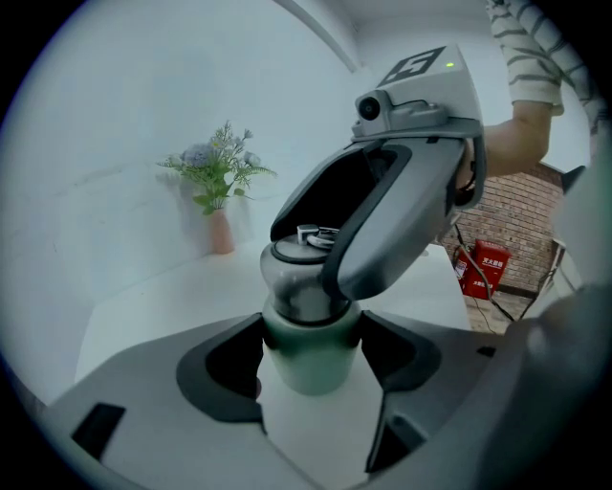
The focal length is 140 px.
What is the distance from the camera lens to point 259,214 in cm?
52.3

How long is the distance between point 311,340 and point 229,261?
0.357 meters

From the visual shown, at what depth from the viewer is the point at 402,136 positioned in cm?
6.8

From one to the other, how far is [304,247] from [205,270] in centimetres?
35.4

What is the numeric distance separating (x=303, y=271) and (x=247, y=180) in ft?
1.272

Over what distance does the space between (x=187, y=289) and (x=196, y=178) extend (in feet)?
0.795

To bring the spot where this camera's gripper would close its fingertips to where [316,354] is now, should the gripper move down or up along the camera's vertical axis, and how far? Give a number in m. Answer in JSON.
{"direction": "down", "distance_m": 0.019}

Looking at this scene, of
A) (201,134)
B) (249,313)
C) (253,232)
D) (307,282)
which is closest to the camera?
(307,282)

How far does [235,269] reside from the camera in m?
0.329

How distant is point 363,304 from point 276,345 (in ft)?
0.546

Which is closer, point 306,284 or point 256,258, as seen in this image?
point 306,284

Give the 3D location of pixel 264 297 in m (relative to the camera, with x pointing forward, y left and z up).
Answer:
(0.241, 0.077, -0.094)

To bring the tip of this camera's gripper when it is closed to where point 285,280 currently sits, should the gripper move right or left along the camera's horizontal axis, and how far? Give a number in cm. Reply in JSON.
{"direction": "left", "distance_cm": 1.9}

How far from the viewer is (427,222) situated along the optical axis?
0.131 ft

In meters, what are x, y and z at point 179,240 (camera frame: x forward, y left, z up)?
(0.323, 0.356, 0.010)

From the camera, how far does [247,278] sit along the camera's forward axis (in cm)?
29.4

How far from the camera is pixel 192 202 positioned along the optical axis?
1.095 ft

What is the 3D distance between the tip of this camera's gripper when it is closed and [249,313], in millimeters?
149

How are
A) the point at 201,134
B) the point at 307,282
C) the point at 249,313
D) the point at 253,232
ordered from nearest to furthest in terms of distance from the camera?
1. the point at 307,282
2. the point at 249,313
3. the point at 201,134
4. the point at 253,232

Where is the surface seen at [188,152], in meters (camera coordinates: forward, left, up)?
(0.219, 0.247, 0.191)

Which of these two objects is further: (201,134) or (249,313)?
(201,134)

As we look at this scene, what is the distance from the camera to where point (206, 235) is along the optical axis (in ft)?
1.259

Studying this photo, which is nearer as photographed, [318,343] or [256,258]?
[318,343]

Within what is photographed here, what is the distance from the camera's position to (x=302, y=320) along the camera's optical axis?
0.078 metres

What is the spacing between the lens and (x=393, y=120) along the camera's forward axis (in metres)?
0.070

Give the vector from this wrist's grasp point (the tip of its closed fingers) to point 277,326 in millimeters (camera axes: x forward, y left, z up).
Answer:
(-27, 27, 1)

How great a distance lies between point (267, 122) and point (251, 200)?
1.041ft
